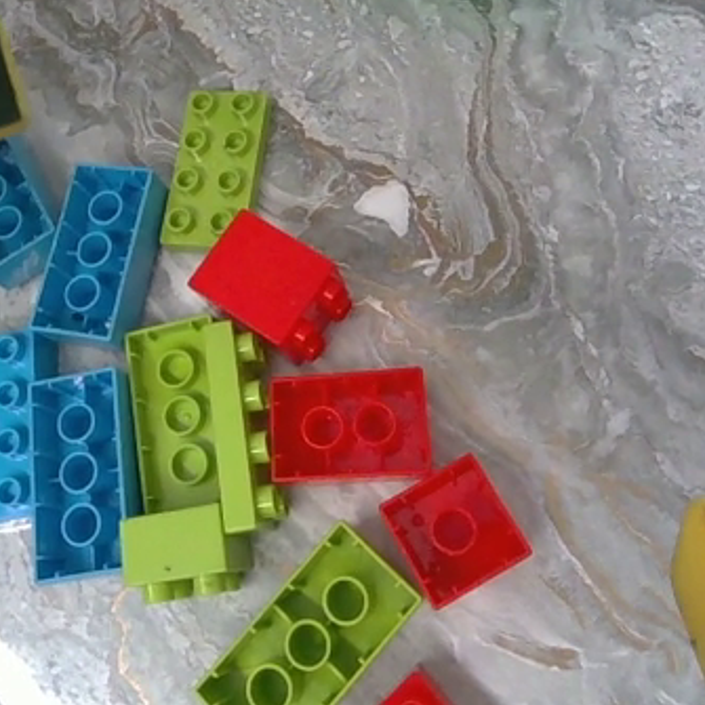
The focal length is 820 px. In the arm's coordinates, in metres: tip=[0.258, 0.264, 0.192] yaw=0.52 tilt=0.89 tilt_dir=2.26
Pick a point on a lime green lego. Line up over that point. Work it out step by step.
Lime green lego: at (348, 602)
Spot straight below the gripper: (407, 581)
Offset right in the image ≈ -0.018 m
Offset up in the image ≈ -0.005 m
Image right, in the arm's axes = (cos(yaw), sin(yaw)) = (cos(0.52), sin(0.52)) = (0.868, 0.497)
Image up, in the arm's axes = (-sin(yaw), cos(yaw)) = (-0.497, 0.868)
Move = offset right × image right + offset up × image up = -0.018 × (0.868, 0.497) + (-0.005) × (-0.497, 0.868) = (-0.013, -0.013) m
New position = tip + move = (0.258, 0.264) + (-0.013, -0.013) = (0.245, 0.251) m
Distance to move = √((-0.013)² + (-0.013)²) = 0.018 m
Lined up already (within 0.02 m)? 0.018 < 0.02, so yes
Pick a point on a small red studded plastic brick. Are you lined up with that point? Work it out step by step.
Small red studded plastic brick: at (455, 529)
Spot straight below the gripper: (407, 581)
Offset right in the image ≈ 0.015 m
Offset up in the image ≈ 0.014 m
Image right, in the arm's axes = (cos(yaw), sin(yaw)) = (cos(0.52), sin(0.52)) = (0.868, 0.497)
Image up, in the arm's axes = (-sin(yaw), cos(yaw)) = (-0.497, 0.868)
Move = offset right × image right + offset up × image up = 0.015 × (0.868, 0.497) + 0.014 × (-0.497, 0.868) = (0.006, 0.020) m
New position = tip + move = (0.258, 0.264) + (0.006, 0.020) = (0.264, 0.284) m
Distance to move = √(0.006² + 0.020²) = 0.021 m
Lined up (within 0.02 m)? 0.021 ≥ 0.02, so no
